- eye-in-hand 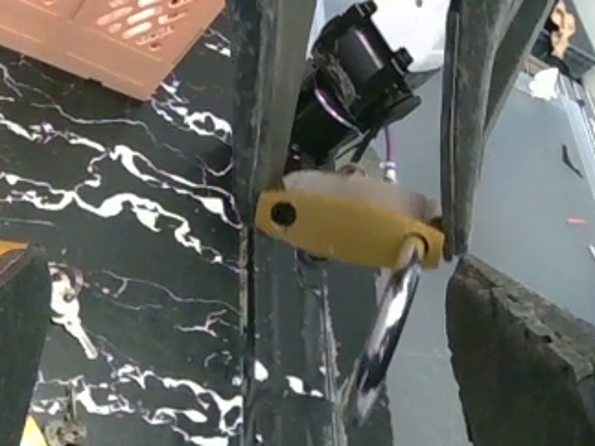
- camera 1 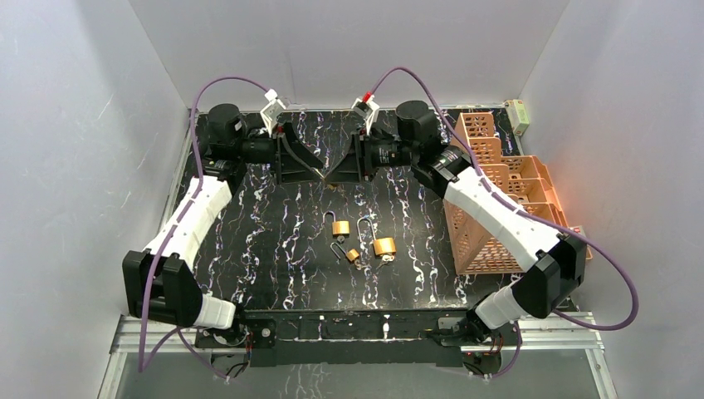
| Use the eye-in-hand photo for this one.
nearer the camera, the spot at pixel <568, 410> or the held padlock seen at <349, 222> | spot at pixel <568, 410> |
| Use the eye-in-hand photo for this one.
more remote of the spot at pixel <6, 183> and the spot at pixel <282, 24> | spot at pixel <6, 183> |
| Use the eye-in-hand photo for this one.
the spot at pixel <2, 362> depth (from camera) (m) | 0.122 |
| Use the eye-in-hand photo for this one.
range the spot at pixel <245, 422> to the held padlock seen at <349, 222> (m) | 0.395 |
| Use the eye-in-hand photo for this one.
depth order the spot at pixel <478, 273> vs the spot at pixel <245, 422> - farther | spot at pixel <245, 422> |
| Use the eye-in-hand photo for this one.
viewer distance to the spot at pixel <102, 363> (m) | 0.480 |
